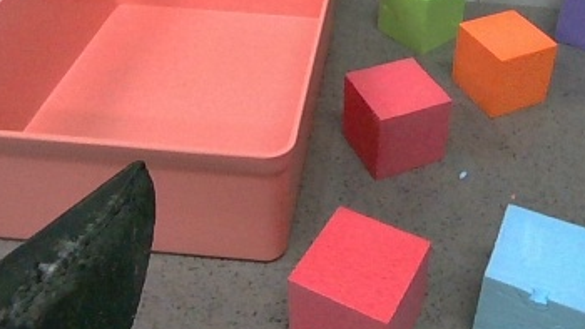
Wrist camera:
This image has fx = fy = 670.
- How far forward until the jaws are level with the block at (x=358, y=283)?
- 17 centimetres
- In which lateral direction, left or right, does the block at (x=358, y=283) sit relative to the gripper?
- Left
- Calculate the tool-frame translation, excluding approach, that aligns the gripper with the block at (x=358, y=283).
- 1 centimetre left and 21 centimetres down
